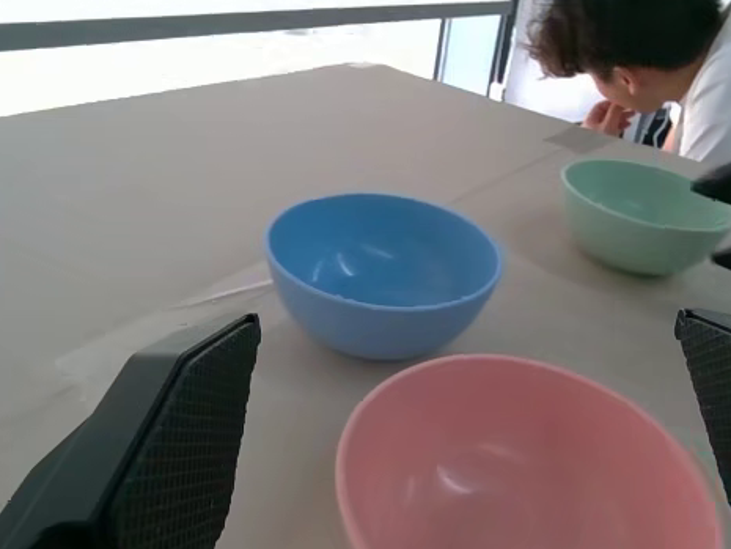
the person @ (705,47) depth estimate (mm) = 872
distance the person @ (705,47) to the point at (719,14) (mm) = 54
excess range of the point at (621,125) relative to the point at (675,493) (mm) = 759
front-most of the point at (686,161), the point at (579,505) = point at (579,505)
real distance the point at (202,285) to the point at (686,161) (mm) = 690
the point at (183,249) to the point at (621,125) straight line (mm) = 799
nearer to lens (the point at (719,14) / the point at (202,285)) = point at (202,285)
